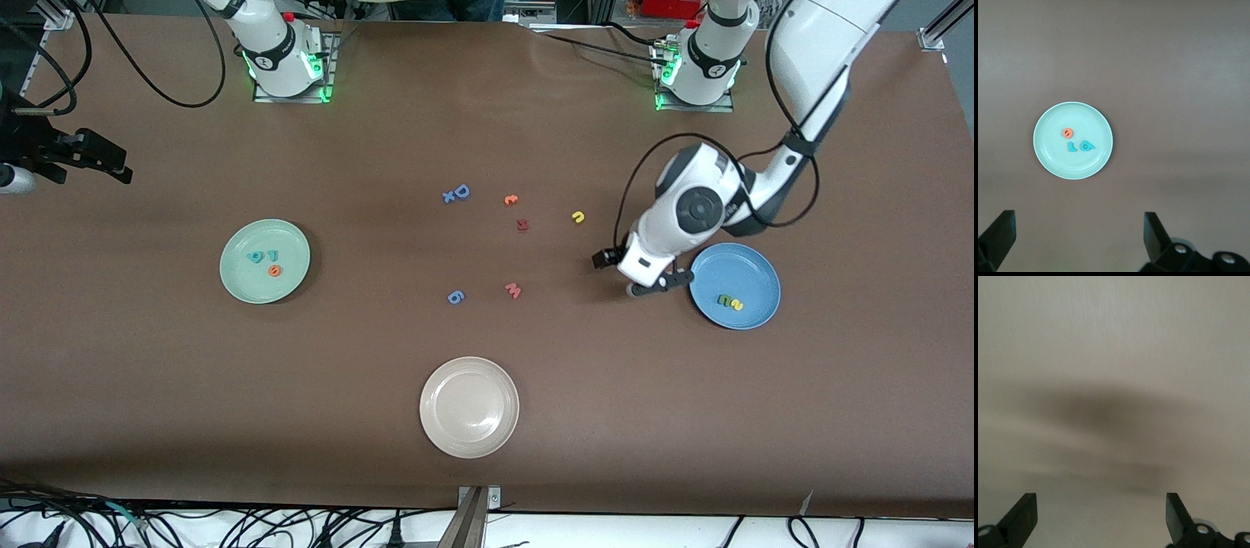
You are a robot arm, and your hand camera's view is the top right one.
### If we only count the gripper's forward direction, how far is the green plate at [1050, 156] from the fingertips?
40.6 cm.

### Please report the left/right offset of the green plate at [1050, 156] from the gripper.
Left 10.5 cm.

